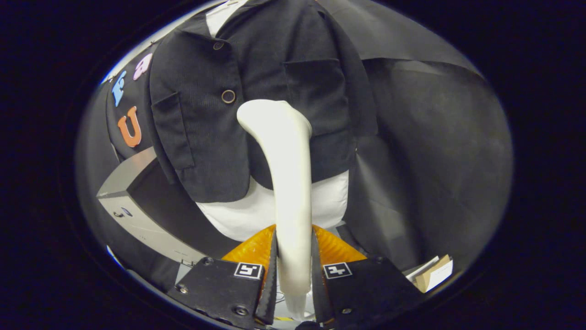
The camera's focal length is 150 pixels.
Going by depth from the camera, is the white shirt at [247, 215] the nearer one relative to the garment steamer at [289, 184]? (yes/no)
No
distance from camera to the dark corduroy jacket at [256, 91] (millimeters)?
Along the camera's viewing axis, the dark corduroy jacket at [256, 91] is 178 mm out.
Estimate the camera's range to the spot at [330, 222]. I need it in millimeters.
The estimated depth of the spot at [330, 222] from the camera is 301 mm.
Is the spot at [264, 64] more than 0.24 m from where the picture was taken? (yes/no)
No
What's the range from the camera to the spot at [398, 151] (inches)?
The spot at [398, 151] sits 16.5 in from the camera.
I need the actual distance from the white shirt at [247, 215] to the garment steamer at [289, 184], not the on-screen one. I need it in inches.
As the crow flies, the white shirt at [247, 215] to the garment steamer at [289, 184] is 7.6 in.
